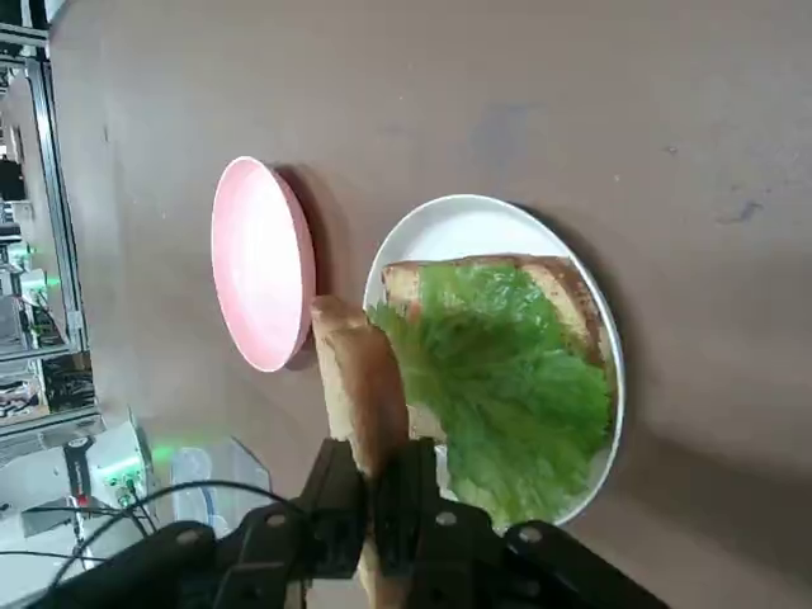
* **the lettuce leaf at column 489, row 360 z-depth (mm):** 229
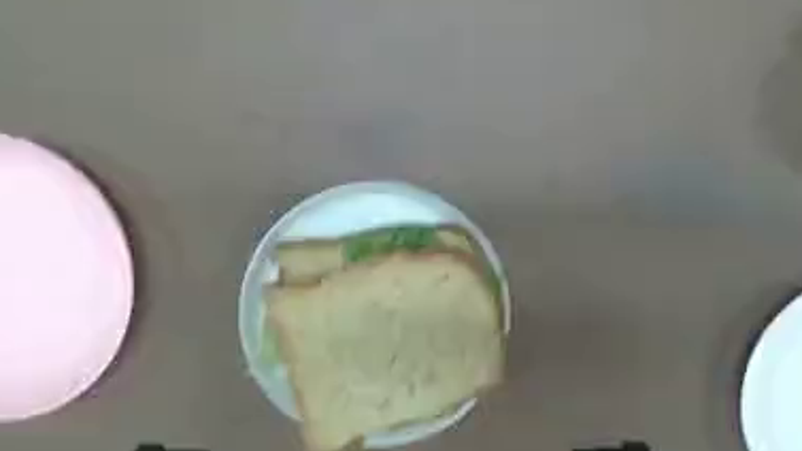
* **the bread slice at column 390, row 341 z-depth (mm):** 518
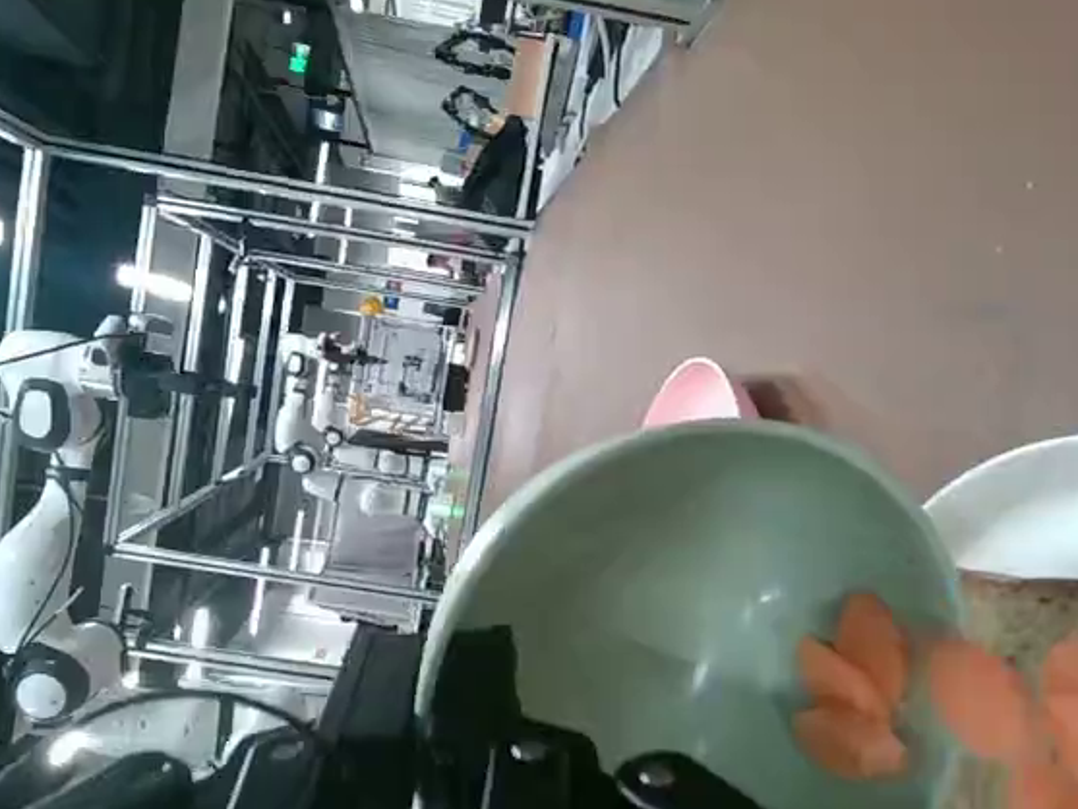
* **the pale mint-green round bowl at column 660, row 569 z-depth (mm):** 176
